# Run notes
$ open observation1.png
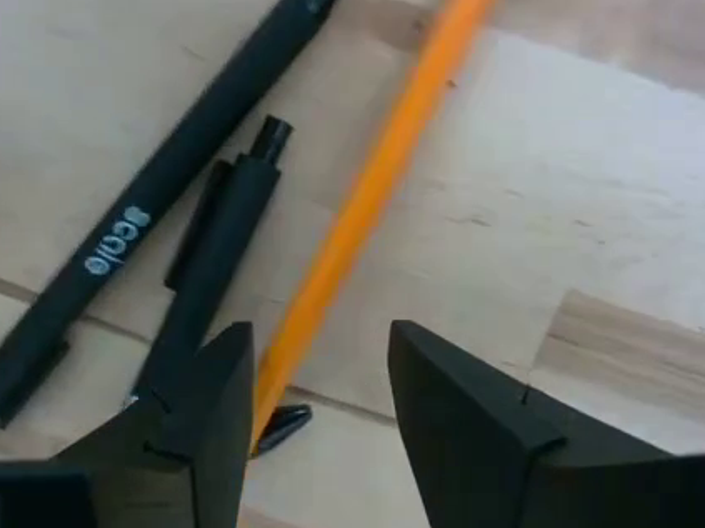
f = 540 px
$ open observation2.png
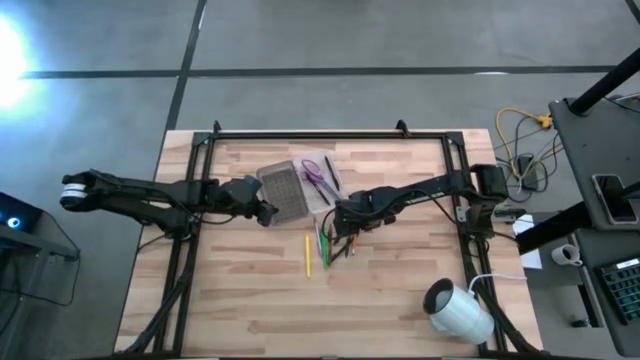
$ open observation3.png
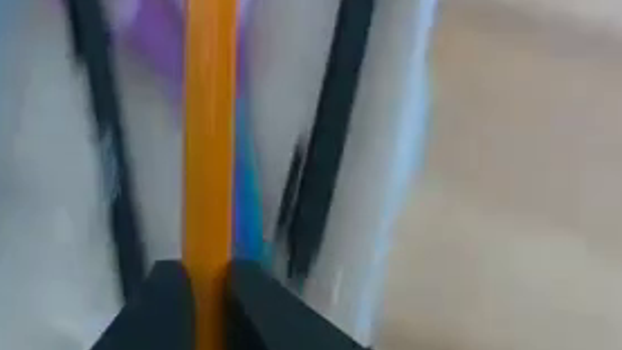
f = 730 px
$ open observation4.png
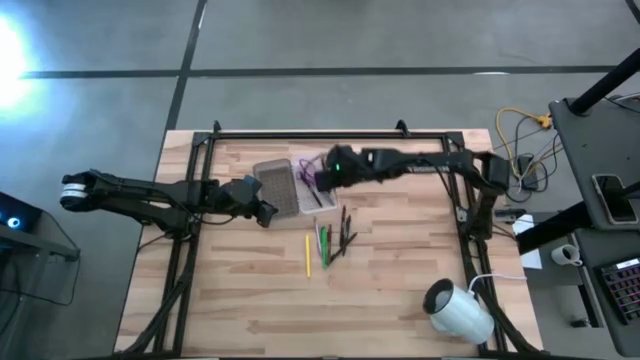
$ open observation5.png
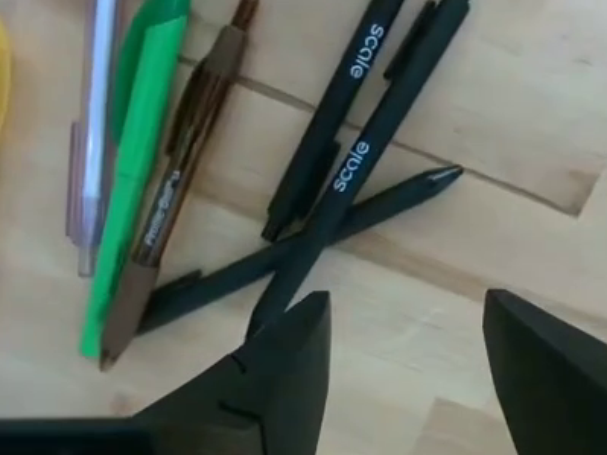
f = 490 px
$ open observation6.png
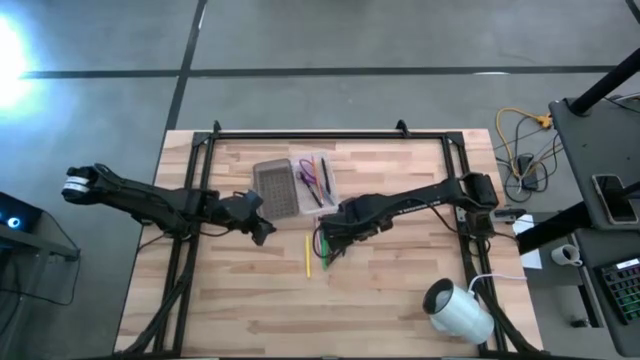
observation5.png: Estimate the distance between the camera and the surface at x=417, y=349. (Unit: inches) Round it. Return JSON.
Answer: {"estimate_in": 8}
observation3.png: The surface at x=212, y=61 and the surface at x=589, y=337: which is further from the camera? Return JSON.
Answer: {"estimate": "surface at x=589, y=337"}
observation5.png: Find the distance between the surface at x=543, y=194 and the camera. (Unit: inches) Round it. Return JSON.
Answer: {"estimate_in": 7}
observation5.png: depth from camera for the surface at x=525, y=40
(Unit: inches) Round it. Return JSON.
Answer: {"estimate_in": 6}
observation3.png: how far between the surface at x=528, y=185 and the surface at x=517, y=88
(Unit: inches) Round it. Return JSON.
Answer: {"estimate_in": 1}
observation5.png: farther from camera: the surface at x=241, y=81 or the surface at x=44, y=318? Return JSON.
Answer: {"estimate": "surface at x=44, y=318"}
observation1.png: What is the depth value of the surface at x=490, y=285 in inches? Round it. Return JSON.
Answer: {"estimate_in": 5}
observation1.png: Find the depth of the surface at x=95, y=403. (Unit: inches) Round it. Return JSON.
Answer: {"estimate_in": 5}
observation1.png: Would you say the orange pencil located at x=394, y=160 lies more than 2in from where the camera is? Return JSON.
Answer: {"estimate": true}
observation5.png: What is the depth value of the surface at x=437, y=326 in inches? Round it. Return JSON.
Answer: {"estimate_in": 8}
